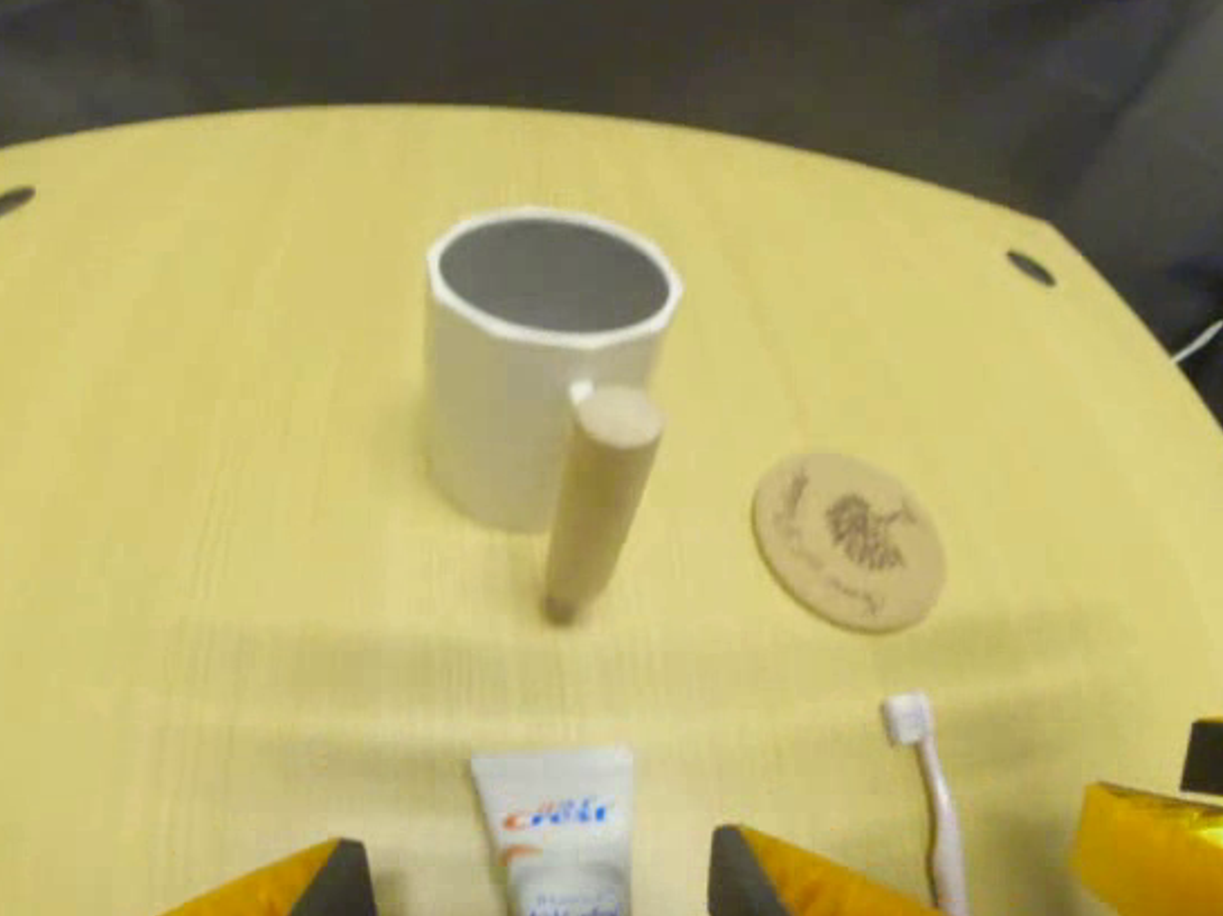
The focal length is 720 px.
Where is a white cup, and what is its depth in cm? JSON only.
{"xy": [557, 292], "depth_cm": 24.6}
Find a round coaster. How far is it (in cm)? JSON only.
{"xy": [847, 533], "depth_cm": 28.9}
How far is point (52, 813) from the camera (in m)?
0.175
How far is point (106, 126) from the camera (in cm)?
48.6
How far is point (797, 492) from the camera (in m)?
0.298
